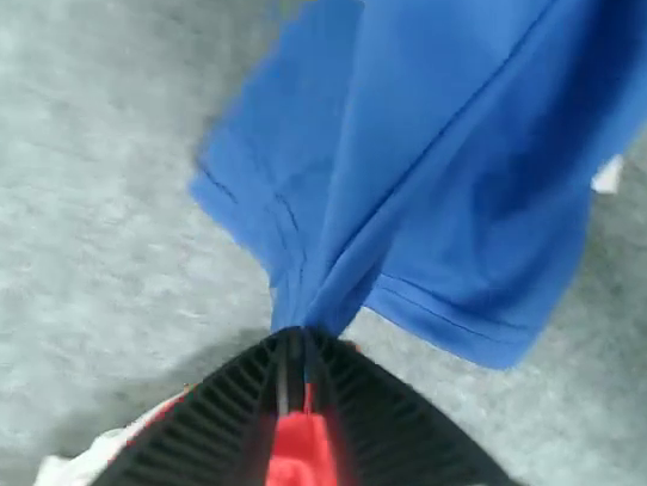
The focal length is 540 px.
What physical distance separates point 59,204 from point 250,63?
0.106 m

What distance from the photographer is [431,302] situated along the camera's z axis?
0.207 m

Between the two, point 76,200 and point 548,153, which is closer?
point 548,153

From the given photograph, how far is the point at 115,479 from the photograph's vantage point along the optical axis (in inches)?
3.22

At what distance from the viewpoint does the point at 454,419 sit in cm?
23.6

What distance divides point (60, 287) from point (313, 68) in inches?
5.98

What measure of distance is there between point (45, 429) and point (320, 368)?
0.717 ft

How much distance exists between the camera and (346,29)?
19.9cm

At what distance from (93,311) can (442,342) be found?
158mm

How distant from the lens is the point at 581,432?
0.227 metres

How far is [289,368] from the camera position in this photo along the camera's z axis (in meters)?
0.122

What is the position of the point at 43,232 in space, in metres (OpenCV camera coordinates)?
(-0.125, -0.005, 0.244)

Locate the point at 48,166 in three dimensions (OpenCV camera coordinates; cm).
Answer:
(-11.8, -3.3, 23.6)

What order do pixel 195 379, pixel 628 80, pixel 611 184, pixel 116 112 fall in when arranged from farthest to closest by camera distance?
pixel 195 379
pixel 116 112
pixel 611 184
pixel 628 80

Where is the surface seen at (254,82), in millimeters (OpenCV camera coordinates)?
(-27, -62, 211)

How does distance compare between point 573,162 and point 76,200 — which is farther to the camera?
point 76,200

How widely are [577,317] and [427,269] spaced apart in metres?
0.067

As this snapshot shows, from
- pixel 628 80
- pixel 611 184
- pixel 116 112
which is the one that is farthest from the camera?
pixel 116 112

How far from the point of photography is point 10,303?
0.844 feet

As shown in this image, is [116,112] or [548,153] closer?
[548,153]

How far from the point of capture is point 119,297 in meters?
0.247

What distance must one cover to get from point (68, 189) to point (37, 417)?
120mm

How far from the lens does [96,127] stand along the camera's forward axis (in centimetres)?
22.7
